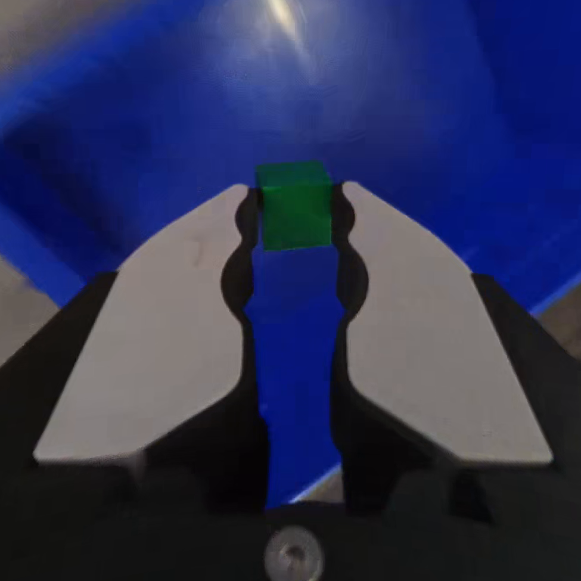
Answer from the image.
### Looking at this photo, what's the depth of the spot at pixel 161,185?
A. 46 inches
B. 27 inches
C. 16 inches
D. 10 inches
D

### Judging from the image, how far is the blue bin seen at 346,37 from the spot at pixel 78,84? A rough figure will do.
5 inches

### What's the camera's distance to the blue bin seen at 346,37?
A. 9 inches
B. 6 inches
A

